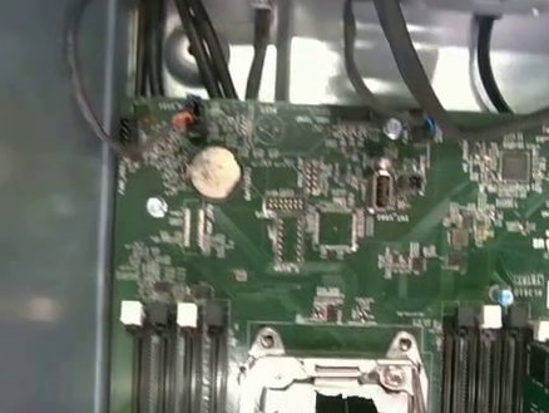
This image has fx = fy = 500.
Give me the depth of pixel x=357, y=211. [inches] 8.0 in
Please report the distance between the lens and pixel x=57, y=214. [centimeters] 16.2 cm
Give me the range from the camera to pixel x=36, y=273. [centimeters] 15.1 cm
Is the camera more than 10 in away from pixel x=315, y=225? no
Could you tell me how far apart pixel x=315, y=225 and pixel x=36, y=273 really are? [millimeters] 102 mm
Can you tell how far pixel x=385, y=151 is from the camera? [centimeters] 20.3 cm
